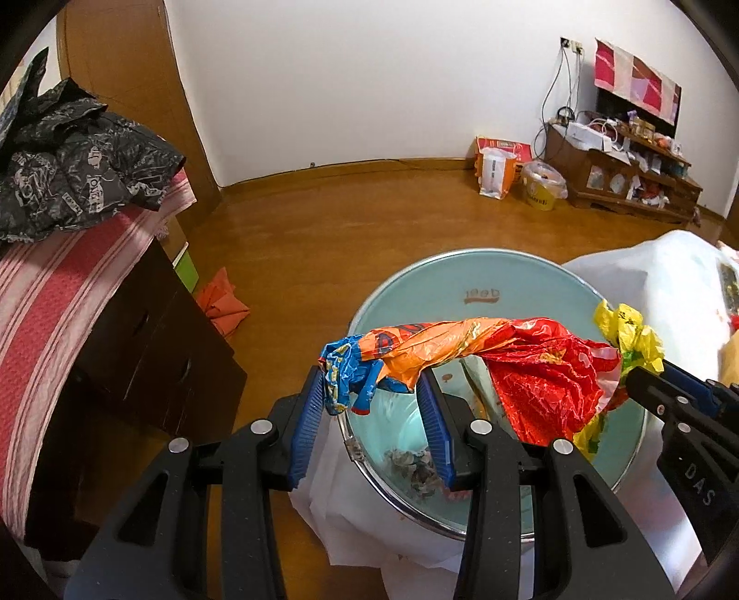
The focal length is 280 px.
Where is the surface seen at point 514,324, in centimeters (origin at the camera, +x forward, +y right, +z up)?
(11.8, 6.6, -1.0)

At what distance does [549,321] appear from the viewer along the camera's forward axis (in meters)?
0.115

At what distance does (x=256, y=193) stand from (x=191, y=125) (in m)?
0.741

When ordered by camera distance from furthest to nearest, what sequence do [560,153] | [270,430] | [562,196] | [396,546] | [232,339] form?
[560,153] → [562,196] → [232,339] → [396,546] → [270,430]

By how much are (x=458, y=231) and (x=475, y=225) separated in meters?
0.101

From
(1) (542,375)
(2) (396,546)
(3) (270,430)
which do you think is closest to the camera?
(3) (270,430)

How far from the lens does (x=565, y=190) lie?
1.177 meters

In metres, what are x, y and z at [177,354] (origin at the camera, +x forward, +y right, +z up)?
(0.508, -0.417, -0.110)

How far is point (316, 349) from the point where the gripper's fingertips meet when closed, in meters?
0.821

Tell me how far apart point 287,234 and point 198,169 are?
3.199 ft

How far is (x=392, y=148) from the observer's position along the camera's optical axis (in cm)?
167.1

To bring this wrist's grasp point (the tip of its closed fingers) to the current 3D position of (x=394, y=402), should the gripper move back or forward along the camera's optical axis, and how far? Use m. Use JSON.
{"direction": "forward", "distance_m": 0.172}

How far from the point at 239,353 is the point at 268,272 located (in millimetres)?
429

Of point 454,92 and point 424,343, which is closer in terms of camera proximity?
point 424,343

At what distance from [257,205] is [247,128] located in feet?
1.890

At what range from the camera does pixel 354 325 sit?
7.48 inches

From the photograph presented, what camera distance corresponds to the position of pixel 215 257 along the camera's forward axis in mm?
1351

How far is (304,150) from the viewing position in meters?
1.707

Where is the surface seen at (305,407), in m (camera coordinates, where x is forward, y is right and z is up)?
(0.088, -0.021, -0.034)

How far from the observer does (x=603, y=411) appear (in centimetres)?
9.0

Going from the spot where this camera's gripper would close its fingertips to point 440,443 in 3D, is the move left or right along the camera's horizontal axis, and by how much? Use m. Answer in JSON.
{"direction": "right", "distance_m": 0.022}

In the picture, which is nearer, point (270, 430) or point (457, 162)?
point (270, 430)

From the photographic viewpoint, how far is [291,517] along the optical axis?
561 mm

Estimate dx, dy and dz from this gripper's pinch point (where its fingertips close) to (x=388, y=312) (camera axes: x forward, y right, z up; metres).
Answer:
(0.092, 0.015, 0.028)

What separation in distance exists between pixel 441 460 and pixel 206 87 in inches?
86.84

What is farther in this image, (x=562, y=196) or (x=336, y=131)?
(x=336, y=131)

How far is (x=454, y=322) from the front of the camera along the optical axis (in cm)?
12.3
